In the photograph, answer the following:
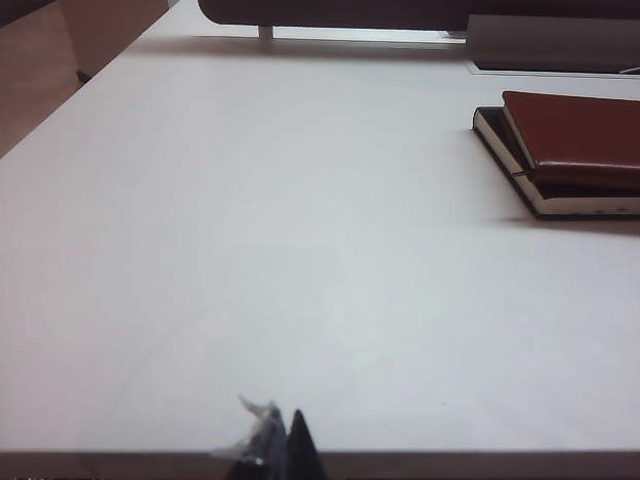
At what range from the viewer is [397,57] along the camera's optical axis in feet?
2.282

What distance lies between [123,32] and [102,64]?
27.0cm

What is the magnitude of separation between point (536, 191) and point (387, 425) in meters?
0.233

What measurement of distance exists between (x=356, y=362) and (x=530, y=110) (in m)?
0.310

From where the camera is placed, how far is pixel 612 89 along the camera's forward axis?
24.15 inches

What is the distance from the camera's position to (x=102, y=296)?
29.4cm

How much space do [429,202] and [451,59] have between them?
0.402 metres

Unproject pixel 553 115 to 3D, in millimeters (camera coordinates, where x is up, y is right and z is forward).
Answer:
(114, 213, 422)

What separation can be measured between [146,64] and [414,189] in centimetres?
44.4

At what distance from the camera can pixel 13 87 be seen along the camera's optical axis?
264.0cm

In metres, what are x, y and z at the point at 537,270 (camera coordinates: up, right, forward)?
(-0.021, 0.150, 0.320)

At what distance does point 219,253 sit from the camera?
329 mm

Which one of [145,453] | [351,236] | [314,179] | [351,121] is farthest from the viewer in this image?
[351,121]

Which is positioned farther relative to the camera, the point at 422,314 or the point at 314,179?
the point at 314,179

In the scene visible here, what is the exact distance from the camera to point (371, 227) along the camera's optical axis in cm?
35.5

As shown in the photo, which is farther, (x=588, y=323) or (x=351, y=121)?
(x=351, y=121)

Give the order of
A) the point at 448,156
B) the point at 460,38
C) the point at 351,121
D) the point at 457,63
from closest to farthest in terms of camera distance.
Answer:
the point at 448,156 → the point at 351,121 → the point at 457,63 → the point at 460,38

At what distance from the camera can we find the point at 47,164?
1.384 feet

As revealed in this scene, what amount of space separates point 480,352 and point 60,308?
250 mm

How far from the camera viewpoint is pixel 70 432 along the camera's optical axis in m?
0.223

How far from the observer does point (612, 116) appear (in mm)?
423

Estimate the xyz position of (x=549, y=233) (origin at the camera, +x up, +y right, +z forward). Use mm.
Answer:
(5, 175, 353)

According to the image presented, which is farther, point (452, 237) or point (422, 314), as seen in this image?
point (452, 237)
